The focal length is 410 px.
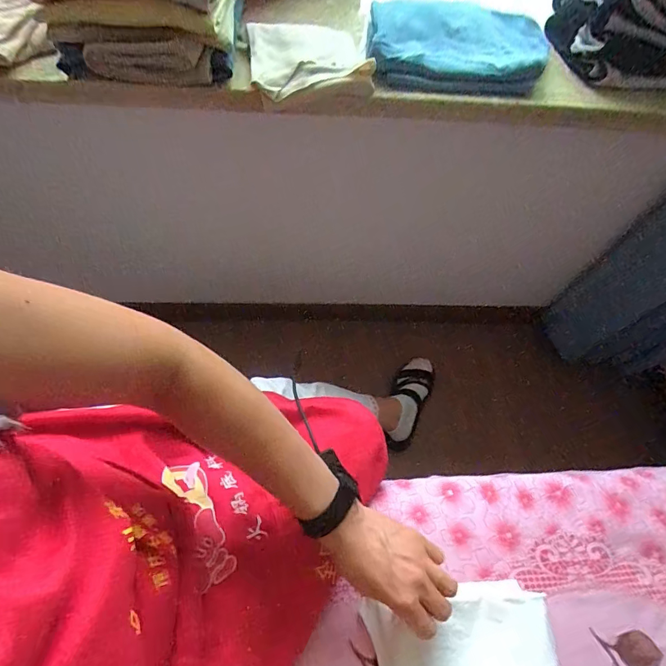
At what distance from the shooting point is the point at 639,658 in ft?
1.523

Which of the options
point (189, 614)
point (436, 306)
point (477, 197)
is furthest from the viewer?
point (436, 306)

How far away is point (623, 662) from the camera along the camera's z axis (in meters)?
0.462

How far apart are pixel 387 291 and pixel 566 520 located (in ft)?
2.224

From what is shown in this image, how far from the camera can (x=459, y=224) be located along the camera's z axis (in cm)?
92.2

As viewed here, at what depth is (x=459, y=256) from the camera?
1.019 meters

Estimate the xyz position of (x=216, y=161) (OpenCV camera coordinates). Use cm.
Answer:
(-20.2, -29.9, 70.5)

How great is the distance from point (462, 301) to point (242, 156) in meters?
0.714

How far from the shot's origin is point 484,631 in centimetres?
44.9

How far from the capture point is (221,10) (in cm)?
51.8

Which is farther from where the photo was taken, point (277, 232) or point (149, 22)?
point (277, 232)

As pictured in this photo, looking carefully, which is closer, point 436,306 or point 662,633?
point 662,633

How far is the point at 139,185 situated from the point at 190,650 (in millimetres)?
703

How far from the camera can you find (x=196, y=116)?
0.597 m

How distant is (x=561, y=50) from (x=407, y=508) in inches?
30.35

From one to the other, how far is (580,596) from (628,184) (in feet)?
2.536

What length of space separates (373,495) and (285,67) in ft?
1.977

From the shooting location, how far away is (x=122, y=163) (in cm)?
66.9

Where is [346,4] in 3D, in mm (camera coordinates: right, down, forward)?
(25, -625, 770)

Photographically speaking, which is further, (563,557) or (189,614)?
(563,557)

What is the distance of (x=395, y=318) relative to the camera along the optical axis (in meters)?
1.138

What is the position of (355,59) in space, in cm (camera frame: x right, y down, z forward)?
(3.8, -45.4, 67.4)

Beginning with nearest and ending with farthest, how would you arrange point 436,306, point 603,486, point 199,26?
1. point 199,26
2. point 603,486
3. point 436,306
